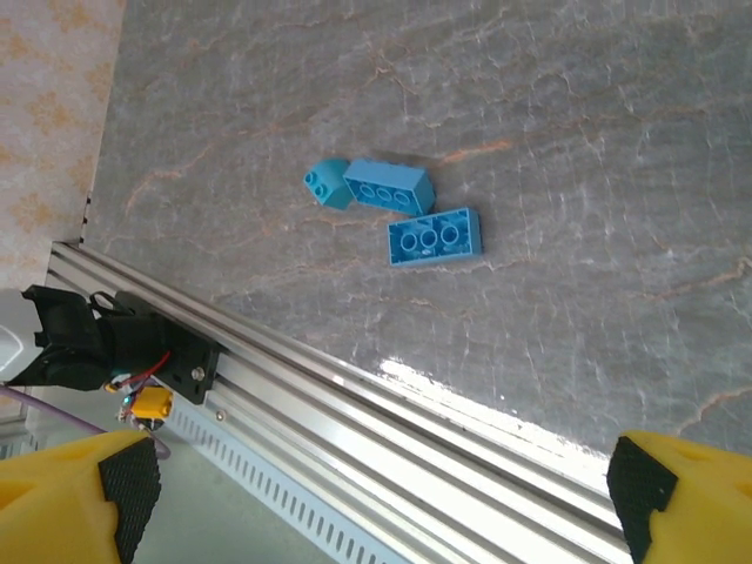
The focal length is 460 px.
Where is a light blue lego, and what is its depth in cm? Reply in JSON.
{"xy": [448, 235], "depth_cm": 32.1}
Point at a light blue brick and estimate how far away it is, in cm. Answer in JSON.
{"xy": [324, 181], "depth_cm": 36.7}
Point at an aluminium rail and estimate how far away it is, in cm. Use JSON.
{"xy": [371, 469], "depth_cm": 36.7}
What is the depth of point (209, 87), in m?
0.499
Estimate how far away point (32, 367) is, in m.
0.384
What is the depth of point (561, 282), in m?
0.294
